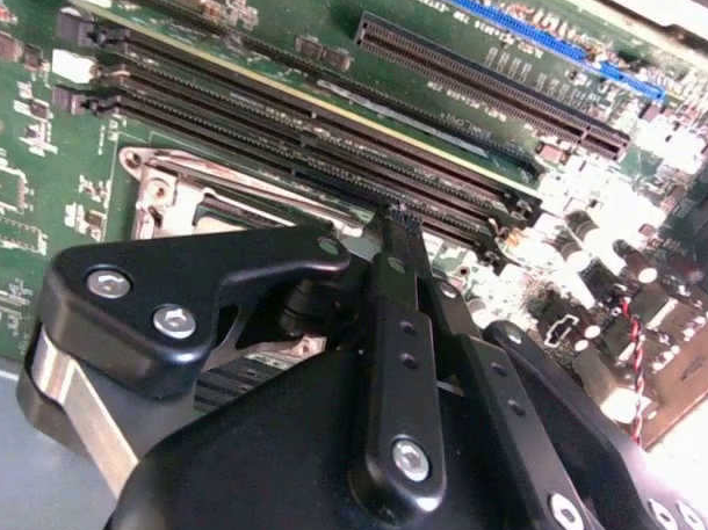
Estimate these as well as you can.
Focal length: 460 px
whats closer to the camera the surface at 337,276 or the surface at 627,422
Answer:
the surface at 337,276
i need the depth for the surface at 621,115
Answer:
5.7 inches
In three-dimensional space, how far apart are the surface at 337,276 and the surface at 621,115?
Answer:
4.3 inches
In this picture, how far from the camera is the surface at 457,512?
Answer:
2.6 inches
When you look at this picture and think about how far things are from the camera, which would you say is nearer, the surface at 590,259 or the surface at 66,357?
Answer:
the surface at 66,357
